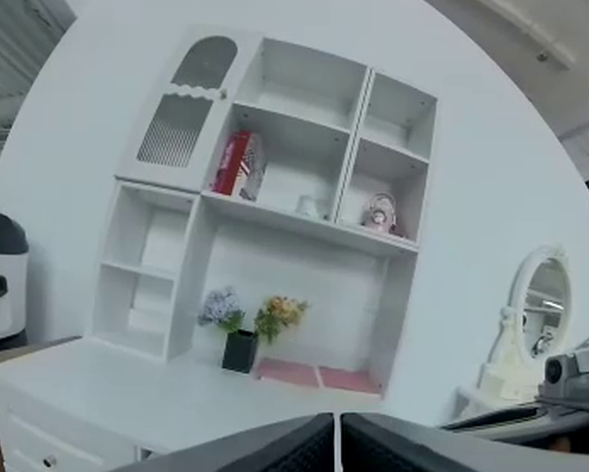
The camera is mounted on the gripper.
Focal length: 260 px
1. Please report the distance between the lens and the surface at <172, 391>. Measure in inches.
20.0 in
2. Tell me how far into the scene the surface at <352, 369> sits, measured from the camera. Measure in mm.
903 mm
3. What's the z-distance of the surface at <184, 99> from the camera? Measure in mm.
805 mm
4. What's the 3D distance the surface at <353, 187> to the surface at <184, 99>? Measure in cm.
69.1 cm
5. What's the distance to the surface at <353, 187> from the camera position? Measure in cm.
104.0 cm
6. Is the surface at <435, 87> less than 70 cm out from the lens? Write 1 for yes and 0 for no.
0
